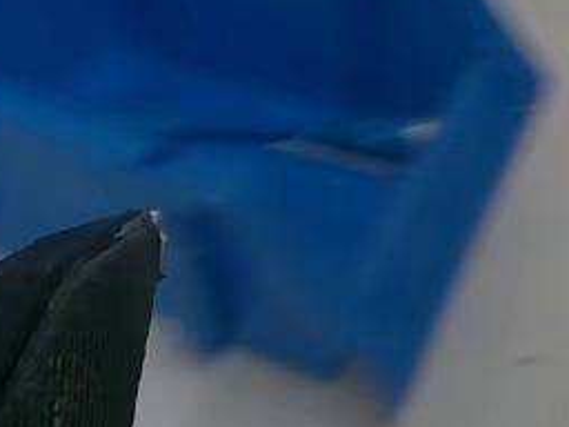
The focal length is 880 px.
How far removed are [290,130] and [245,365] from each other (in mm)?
91

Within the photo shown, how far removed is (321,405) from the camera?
0.22m

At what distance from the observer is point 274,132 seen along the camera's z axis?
0.29m

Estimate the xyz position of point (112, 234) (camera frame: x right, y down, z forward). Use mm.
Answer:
(-17, 2, 92)

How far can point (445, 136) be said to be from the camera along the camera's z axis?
0.21m

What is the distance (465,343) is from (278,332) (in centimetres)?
4.9

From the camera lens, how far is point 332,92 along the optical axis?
28.6 cm

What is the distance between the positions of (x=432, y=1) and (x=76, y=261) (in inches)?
7.24

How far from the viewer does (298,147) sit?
0.929 ft

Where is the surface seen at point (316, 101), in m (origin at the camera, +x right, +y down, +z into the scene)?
(0.011, -0.038, 0.292)

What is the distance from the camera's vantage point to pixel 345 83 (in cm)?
28.2

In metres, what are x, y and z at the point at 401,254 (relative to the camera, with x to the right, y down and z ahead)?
(0.026, 0.009, 0.196)

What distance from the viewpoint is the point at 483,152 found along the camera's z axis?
22.0cm

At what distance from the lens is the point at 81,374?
0.264 feet

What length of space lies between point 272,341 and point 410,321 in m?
0.04

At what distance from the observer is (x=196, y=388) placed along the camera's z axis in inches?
8.82
